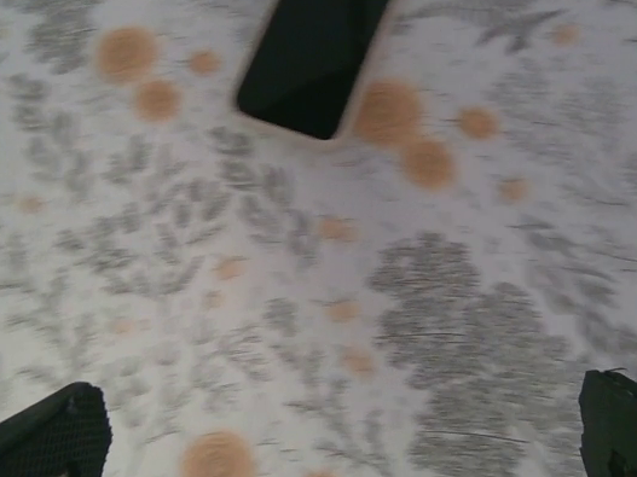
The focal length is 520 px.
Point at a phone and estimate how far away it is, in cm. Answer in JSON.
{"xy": [303, 68], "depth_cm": 31.1}
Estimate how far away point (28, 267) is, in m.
0.30
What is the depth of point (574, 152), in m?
0.30
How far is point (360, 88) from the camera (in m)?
0.31
